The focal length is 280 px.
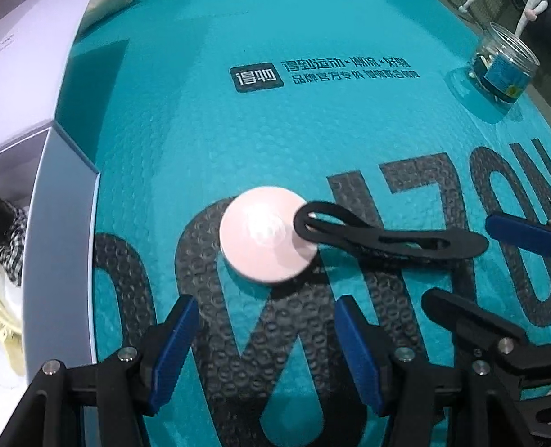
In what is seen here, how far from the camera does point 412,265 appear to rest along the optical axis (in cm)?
14.5

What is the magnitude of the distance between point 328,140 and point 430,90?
0.419 feet

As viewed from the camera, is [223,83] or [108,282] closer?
[108,282]

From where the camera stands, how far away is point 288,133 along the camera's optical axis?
181mm

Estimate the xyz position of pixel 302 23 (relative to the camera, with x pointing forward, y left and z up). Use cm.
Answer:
(23.5, -2.9, 21.0)

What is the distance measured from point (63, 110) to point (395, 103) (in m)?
0.29

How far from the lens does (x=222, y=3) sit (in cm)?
24.8

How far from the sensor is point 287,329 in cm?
13.3

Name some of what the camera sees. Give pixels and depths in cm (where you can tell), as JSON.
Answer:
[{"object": "open lilac box", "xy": [65, 224], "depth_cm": 12.5}, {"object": "blue label", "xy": [501, 67]}, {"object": "long black hair clip", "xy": [389, 238], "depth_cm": 12.9}, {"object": "round pale pink compact", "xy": [268, 240], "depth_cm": 13.4}, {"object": "teal bubble mailer", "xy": [321, 126], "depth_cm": 18.4}]

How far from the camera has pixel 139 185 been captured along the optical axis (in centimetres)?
16.4

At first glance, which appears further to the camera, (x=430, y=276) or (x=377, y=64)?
(x=377, y=64)

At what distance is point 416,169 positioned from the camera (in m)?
0.17

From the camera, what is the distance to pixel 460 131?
0.18 m

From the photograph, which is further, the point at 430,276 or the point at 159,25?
the point at 159,25

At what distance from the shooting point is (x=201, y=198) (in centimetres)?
16.1

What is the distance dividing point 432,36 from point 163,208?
366 millimetres

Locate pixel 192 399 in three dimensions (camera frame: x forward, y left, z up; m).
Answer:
(0.118, 0.043, -0.091)

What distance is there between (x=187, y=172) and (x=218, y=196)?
0.03 metres
